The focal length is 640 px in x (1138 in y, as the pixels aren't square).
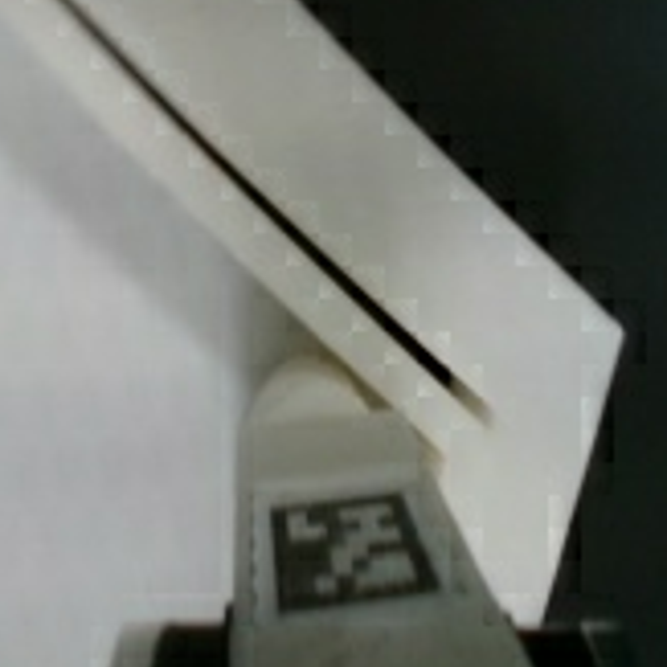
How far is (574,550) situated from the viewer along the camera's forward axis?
161 millimetres

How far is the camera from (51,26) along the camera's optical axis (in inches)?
4.59

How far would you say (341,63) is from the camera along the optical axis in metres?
0.122

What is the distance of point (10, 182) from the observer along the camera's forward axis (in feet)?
0.465

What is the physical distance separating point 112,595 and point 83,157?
5.6 cm

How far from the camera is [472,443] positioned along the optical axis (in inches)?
5.05

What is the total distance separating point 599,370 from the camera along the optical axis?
5.13 inches

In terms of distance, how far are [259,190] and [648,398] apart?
0.102m

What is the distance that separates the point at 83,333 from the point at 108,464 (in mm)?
18

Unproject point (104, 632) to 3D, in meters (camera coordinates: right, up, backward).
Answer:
(-0.053, -0.039, -0.149)

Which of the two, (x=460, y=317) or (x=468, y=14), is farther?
(x=468, y=14)

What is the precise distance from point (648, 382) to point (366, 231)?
3.22 inches

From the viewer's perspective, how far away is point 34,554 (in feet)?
0.481

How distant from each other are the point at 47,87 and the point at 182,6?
1.65 inches

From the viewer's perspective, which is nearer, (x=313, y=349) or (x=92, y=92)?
(x=92, y=92)

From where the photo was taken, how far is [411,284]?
126mm

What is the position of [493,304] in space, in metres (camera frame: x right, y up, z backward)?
(0.031, 0.003, -0.128)

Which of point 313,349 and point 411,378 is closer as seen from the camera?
point 411,378

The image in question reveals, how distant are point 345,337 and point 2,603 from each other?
87 millimetres

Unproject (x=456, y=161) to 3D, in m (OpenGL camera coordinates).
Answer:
(0.029, 0.023, -0.153)

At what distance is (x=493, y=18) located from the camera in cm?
15.2
